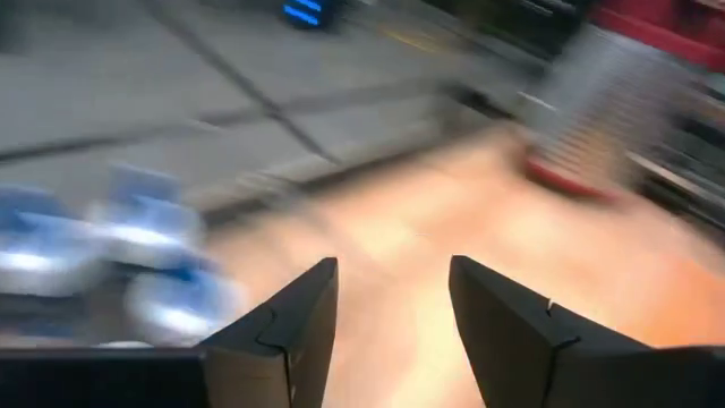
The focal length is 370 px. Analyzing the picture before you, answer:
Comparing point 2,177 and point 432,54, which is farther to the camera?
point 432,54

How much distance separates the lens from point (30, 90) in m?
1.758

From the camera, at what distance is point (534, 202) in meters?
0.452

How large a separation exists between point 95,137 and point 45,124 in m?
0.219

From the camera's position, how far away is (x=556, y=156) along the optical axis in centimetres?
47.0

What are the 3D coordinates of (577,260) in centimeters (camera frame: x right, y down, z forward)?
(22.4, 5.6, 38.5)

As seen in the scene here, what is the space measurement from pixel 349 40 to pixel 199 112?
211.2 cm

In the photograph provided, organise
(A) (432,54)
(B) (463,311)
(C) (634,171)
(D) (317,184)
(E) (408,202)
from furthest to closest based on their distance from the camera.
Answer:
1. (A) (432,54)
2. (C) (634,171)
3. (E) (408,202)
4. (D) (317,184)
5. (B) (463,311)

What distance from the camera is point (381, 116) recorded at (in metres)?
2.539

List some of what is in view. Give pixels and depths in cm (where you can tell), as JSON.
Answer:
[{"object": "grater", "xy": [599, 125], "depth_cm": 44.4}, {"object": "blue-capped bottles", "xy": [125, 255]}]

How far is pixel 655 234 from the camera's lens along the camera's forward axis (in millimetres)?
475

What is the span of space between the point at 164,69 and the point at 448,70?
257.6cm

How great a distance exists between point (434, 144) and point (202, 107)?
1909 mm

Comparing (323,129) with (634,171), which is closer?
(634,171)

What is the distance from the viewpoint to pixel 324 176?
35.7cm

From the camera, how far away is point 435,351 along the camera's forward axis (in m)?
0.257

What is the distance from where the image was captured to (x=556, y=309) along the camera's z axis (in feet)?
0.232

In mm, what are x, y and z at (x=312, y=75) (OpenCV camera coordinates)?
(-397, -992, 2748)
